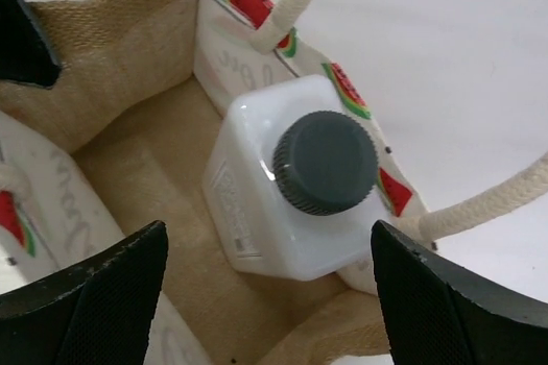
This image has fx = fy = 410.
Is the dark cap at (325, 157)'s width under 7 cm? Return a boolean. True
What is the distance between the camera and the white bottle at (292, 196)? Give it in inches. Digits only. 6
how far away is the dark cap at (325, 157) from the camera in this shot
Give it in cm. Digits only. 14
